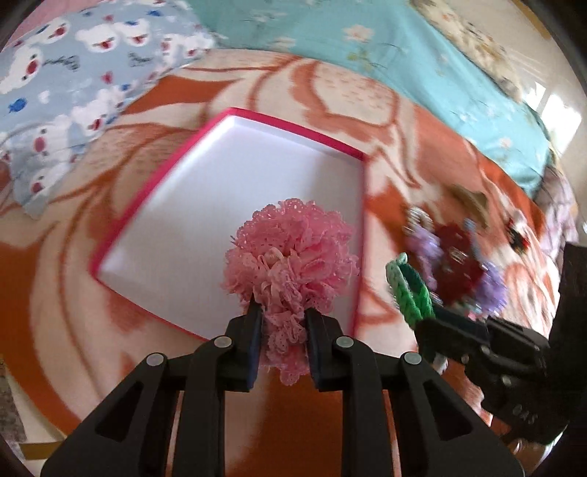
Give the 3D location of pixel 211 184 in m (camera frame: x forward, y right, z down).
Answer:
(0.227, -0.075, -0.059)

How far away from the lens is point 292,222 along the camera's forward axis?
4.78 inches

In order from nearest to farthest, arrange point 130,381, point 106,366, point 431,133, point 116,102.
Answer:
point 130,381 < point 106,366 < point 116,102 < point 431,133

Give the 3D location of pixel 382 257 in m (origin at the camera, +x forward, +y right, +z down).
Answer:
(0.238, 0.113, 0.019)

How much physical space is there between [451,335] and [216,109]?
40.0cm

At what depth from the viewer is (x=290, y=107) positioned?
347mm

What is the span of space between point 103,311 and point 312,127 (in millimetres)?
367

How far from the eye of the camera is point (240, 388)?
0.065 metres

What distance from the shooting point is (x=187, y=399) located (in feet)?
0.159

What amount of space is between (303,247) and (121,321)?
0.488 feet

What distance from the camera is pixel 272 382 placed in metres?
0.145

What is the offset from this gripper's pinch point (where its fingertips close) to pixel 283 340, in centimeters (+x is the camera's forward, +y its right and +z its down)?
(-3.9, 0.0, 0.8)

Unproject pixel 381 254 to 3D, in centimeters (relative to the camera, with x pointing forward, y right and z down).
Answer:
(24.0, 11.3, 1.6)

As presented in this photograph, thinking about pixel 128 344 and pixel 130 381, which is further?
pixel 128 344

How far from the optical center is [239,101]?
13.12 inches

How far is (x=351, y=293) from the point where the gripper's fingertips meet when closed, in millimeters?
90

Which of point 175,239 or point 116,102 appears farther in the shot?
point 116,102

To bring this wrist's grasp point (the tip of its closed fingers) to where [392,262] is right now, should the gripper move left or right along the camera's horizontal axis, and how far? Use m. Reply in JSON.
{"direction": "right", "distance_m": 0.078}

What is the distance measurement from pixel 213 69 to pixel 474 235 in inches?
23.83

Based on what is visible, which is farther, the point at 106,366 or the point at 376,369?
the point at 106,366

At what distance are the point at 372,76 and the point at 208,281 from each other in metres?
0.557

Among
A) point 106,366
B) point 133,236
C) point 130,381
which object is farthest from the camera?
point 133,236

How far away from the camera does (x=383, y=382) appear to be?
0.062m

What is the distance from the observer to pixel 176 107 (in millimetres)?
298

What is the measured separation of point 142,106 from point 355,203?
1.244 feet

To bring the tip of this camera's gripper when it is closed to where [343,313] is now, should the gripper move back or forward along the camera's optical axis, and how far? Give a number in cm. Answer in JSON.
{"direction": "forward", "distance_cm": 5.1}

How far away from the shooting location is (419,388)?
49mm
